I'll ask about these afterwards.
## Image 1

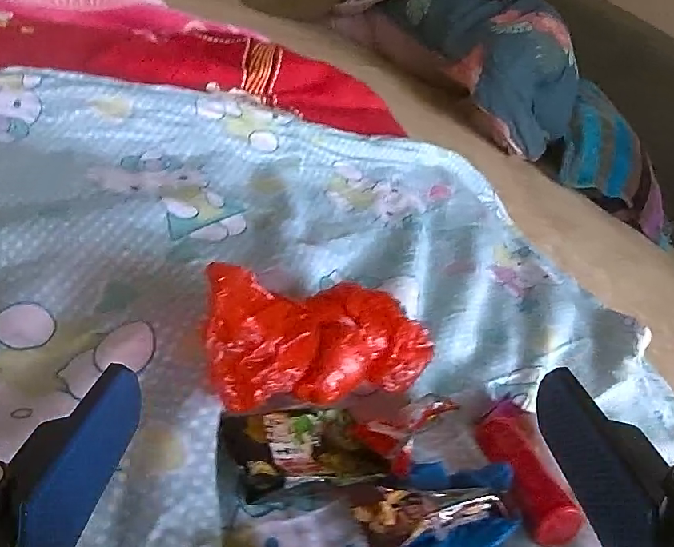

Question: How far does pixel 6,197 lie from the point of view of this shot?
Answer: ~24.8 cm

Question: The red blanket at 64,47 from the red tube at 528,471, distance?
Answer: ~58.2 cm

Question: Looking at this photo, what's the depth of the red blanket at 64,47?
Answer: ~44.6 cm

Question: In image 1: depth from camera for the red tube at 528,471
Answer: ~23.7 cm

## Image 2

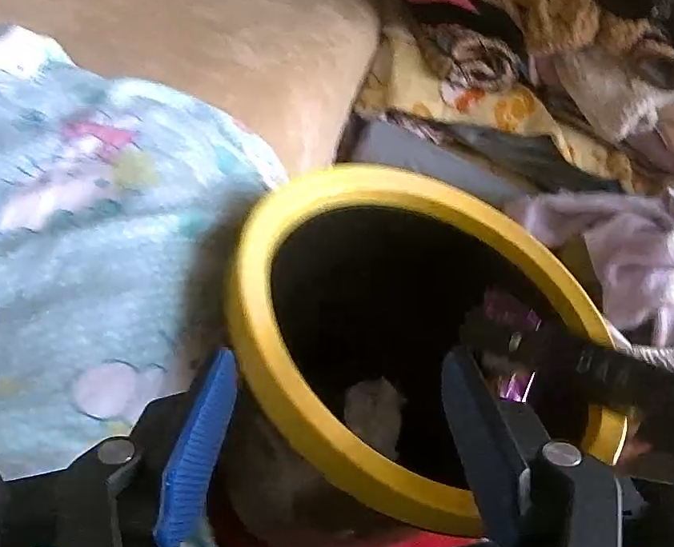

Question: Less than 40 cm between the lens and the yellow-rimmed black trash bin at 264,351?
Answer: yes

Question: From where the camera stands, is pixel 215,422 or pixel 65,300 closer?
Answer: pixel 215,422

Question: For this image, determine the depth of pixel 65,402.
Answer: ~17.5 cm

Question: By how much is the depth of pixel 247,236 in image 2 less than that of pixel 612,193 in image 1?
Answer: 78.3 cm

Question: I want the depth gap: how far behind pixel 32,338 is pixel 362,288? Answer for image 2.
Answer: ~22.4 cm

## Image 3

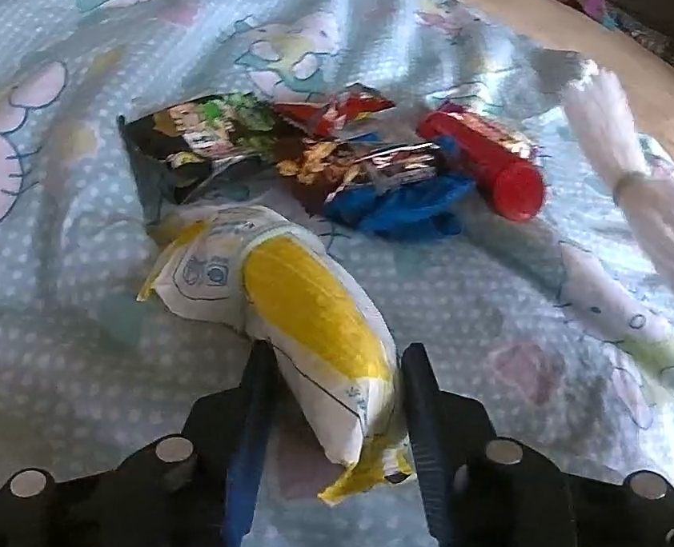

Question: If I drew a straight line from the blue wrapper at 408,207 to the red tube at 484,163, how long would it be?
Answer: ~5.4 cm

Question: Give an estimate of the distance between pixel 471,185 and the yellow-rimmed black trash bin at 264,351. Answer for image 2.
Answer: ~87.9 cm

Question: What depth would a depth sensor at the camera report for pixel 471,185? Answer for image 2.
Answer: ~100.3 cm

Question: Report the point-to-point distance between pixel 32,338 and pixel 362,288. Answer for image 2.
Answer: ~27.3 cm

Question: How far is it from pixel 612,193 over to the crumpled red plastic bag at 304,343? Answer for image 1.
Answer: ~108.6 cm

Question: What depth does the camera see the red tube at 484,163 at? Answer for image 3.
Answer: ~21.7 cm

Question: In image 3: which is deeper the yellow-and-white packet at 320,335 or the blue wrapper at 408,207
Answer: the blue wrapper

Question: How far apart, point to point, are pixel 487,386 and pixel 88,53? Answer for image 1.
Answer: ~51.8 cm

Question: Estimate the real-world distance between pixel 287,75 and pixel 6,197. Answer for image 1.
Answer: ~42.1 cm

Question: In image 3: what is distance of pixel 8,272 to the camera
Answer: ~14.0 cm

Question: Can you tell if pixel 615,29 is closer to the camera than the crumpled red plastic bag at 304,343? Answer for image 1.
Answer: no

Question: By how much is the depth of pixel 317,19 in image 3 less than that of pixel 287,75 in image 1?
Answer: 26.4 cm

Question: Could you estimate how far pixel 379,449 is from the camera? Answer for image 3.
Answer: ~10.8 cm

